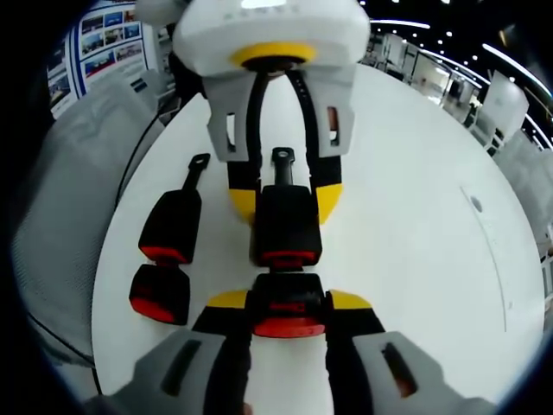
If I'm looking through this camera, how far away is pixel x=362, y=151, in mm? 255 mm
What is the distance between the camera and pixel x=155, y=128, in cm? 27.9 cm
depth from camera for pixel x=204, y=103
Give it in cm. 37.5 cm
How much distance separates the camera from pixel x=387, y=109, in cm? 39.6 cm
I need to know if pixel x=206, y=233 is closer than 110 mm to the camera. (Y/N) N
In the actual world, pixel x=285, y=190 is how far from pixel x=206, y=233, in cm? 8.8 cm
